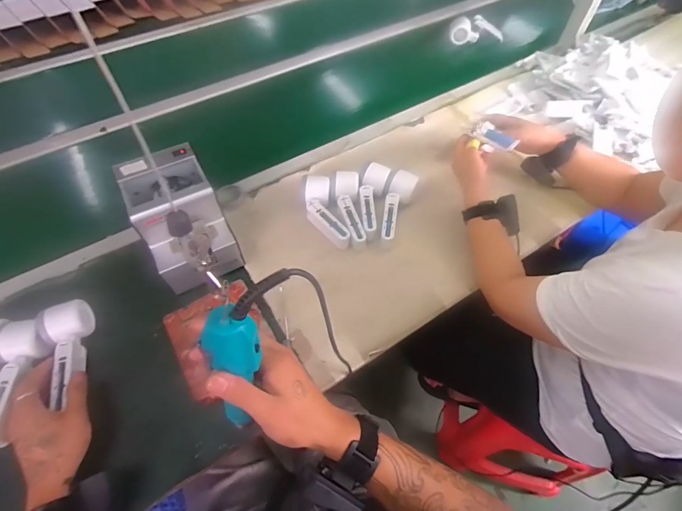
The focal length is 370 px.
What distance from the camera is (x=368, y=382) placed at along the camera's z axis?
110.5 centimetres

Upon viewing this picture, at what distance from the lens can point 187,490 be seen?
601 millimetres

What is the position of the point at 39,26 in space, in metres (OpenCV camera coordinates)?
(-0.734, -0.557, 0.893)

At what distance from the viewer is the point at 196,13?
3.551 feet

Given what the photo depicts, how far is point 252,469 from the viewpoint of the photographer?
619mm

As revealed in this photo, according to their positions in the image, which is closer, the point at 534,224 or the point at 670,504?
the point at 534,224

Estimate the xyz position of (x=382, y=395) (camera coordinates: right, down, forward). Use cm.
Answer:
(12.6, 42.6, 111.3)

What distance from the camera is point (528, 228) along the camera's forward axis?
68.6cm

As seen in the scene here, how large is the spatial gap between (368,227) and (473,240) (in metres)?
0.178

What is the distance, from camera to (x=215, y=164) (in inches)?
38.34

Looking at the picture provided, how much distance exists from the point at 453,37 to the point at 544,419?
3.133 feet

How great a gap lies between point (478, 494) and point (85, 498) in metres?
0.432

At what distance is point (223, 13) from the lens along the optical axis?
106.5 centimetres

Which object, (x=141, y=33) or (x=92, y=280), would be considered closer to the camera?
(x=92, y=280)

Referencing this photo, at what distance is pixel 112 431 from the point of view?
0.471 m

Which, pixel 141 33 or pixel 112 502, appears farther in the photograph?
pixel 141 33

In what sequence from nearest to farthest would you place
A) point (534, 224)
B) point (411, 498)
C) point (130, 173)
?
1. point (411, 498)
2. point (130, 173)
3. point (534, 224)

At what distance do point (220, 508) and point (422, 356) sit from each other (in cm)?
67.7

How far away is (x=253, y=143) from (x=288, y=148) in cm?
12.2

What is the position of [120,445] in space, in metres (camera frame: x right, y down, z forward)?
(-0.278, 0.239, 0.462)

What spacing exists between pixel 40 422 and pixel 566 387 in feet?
2.522

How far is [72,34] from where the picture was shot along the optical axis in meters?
0.977

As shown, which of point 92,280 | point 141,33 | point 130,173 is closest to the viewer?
point 130,173
